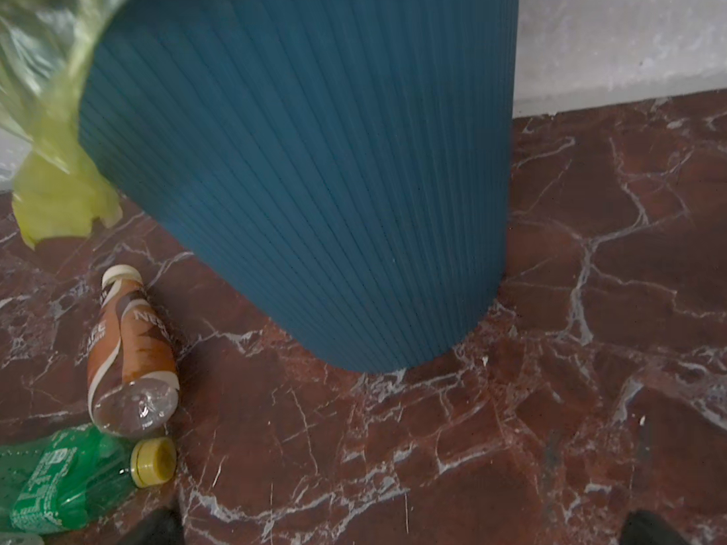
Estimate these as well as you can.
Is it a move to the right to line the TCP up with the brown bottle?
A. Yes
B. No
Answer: B
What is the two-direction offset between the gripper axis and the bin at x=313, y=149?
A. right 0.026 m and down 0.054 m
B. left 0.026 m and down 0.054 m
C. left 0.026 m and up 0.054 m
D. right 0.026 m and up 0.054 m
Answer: C
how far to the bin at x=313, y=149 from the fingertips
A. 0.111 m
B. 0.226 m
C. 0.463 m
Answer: A
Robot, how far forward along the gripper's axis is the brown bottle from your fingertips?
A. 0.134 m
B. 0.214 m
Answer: B
